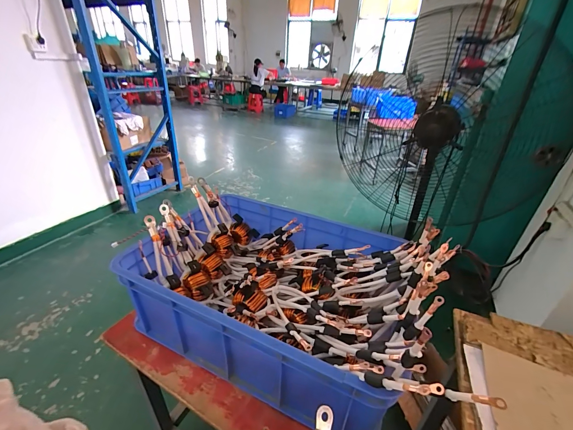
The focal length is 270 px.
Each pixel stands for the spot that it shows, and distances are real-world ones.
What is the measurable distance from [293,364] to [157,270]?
420mm

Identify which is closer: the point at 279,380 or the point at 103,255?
the point at 279,380

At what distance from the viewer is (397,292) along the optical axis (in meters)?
0.542

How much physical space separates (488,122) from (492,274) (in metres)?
0.881

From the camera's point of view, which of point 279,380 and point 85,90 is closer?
point 279,380

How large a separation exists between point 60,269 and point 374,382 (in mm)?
2533

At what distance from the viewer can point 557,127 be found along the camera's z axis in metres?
1.375

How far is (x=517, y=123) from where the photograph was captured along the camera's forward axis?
1.543 meters

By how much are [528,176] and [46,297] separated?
3.017 metres

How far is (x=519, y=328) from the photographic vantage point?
24.08 inches

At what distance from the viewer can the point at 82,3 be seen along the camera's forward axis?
1897 mm

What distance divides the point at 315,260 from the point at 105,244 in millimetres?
2452

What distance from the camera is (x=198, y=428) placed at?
3.174ft

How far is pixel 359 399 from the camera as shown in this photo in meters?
0.401

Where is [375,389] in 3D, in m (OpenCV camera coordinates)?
(0.122, 0.241, 0.374)

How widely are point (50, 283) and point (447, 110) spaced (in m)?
2.581

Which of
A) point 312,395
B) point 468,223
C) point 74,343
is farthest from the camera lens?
point 468,223

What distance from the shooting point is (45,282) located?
1.914 m

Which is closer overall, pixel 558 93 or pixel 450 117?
pixel 450 117

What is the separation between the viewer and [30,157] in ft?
6.948

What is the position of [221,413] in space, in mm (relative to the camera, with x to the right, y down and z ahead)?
(-126, 384, 524)

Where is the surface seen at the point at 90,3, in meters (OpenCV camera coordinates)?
(-1.430, -1.540, 1.972)

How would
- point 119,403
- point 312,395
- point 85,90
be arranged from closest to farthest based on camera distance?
1. point 312,395
2. point 119,403
3. point 85,90
